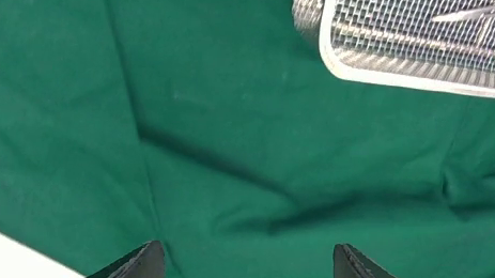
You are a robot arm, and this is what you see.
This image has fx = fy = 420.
How far forward is the drape at pixel [191, 134], measured from the fingertips along where the gripper points?
Answer:
6.1 in
You're trying to reach the drape at pixel [191, 134]. Move left or right?
Answer:
Left
